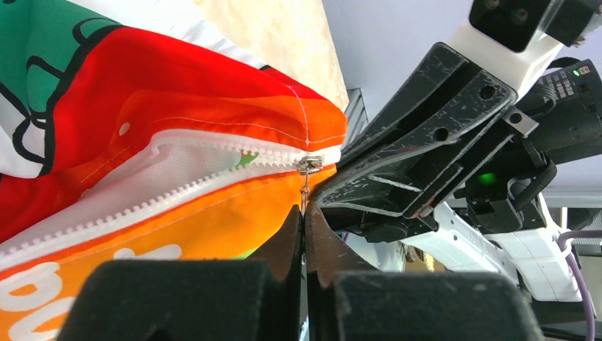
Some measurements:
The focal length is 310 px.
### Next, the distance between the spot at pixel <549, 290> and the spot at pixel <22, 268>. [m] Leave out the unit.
0.511

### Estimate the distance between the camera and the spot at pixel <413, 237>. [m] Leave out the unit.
0.363

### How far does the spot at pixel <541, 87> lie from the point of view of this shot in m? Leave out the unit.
0.218

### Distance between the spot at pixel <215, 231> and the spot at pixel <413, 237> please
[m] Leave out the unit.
0.282

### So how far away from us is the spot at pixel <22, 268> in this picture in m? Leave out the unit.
0.122

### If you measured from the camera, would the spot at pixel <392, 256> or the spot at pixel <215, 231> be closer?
spot at pixel <215, 231>

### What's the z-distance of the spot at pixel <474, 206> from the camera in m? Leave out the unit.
0.287

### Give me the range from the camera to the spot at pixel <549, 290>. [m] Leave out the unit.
0.385

